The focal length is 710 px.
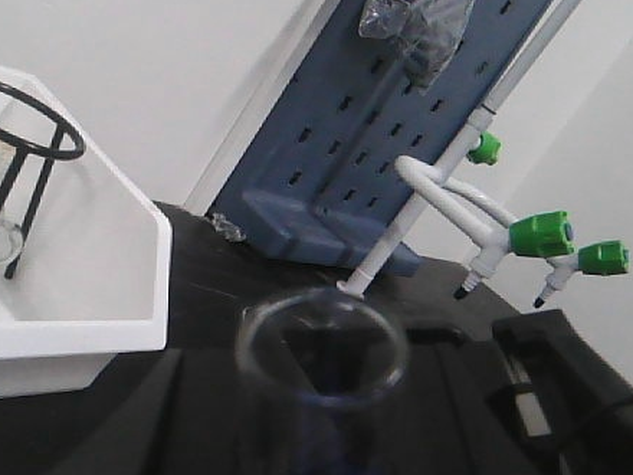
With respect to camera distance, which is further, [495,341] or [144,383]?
[495,341]

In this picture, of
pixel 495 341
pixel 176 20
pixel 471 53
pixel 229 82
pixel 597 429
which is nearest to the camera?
pixel 597 429

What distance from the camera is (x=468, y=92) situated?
40.48 inches

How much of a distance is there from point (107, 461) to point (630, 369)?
4.503 feet

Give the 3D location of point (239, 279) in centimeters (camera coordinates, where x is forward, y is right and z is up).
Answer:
(73.4, -7.9, -4.4)

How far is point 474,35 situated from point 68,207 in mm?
661

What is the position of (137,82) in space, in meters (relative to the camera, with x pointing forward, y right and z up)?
(0.665, -0.169, 0.147)

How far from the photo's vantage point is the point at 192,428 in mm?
91

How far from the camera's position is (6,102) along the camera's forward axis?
1.641 feet

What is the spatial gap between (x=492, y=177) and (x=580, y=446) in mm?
1169

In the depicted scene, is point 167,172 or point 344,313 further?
point 167,172

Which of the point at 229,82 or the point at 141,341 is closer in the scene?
the point at 141,341

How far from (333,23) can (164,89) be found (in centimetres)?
20.0

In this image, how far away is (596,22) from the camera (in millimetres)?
1240

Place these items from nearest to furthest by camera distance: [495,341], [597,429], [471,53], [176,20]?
[597,429]
[495,341]
[176,20]
[471,53]

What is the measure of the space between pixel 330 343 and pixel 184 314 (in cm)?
52.5

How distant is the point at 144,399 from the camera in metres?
0.099

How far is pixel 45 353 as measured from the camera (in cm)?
35.6

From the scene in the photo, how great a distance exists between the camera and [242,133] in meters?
0.795

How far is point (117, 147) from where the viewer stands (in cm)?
70.0

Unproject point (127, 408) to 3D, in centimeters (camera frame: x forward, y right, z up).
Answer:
(9.8, -2.6, -2.3)

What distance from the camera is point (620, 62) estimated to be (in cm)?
134.8

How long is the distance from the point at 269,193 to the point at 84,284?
1.421ft
